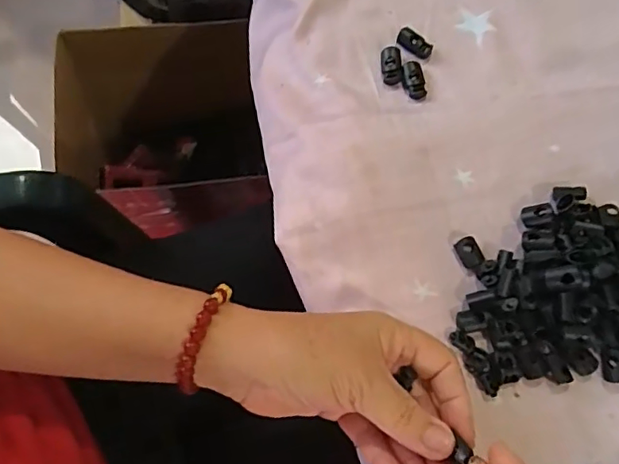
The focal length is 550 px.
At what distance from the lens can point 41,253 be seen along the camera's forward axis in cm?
30.0

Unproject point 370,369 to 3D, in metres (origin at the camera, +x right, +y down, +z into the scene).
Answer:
(0.032, 0.071, 0.283)

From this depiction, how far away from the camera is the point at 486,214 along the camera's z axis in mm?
376

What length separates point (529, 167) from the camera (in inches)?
15.33

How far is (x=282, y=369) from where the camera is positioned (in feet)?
0.913

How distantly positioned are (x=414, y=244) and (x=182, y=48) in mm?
462

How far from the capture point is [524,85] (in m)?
0.414

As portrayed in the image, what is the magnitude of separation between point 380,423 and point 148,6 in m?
0.690

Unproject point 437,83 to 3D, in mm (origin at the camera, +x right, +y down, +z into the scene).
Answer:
(97, -113, 414)

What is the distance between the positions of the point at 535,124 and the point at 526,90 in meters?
0.029

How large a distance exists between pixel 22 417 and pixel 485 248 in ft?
1.012

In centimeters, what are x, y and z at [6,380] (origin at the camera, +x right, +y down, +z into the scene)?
(-19.0, 9.3, 34.2)

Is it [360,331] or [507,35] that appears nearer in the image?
[360,331]

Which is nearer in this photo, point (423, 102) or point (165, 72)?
point (423, 102)

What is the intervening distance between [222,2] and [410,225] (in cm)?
53.8

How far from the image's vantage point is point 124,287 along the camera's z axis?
29.3 cm

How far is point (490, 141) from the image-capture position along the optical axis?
39.7 cm

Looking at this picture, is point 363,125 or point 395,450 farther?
point 363,125

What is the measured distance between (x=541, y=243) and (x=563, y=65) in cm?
15.6

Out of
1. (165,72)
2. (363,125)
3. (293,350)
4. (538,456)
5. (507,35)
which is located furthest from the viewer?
(165,72)

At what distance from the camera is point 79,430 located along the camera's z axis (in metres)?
0.344

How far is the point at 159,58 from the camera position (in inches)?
27.45

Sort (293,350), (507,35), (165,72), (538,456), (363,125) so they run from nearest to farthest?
(293,350) → (538,456) → (363,125) → (507,35) → (165,72)
